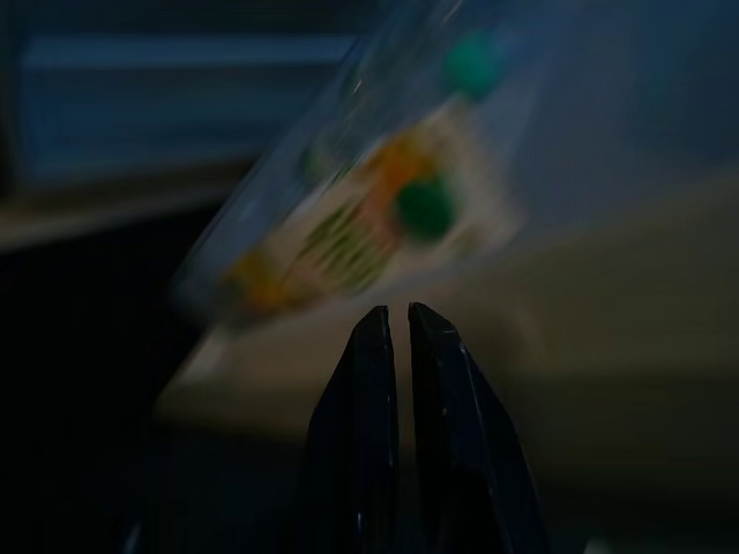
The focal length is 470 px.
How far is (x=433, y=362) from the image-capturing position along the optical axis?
8.0 centimetres

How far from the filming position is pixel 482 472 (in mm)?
64

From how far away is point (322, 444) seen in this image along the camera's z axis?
70 mm
